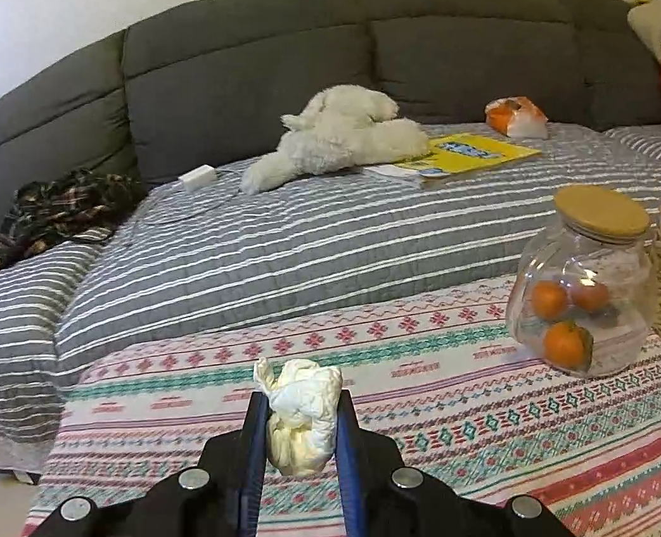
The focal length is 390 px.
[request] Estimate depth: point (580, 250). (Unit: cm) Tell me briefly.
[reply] Estimated at 24.4cm.
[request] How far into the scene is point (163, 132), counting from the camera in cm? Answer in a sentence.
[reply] It's 78.2cm away.
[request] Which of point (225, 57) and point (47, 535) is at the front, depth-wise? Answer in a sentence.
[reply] It looks like point (47, 535) is nearer.
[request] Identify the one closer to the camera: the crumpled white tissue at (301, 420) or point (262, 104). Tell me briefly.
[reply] Closer: the crumpled white tissue at (301, 420)
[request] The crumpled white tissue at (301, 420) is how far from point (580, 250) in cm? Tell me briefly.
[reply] Estimated: 24.6cm.
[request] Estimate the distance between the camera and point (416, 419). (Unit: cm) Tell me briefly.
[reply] Around 26.8cm.
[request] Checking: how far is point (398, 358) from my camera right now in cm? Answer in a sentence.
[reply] It's about 31.8cm away.
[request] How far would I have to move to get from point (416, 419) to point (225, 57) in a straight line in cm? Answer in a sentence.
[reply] I get 82.5cm.
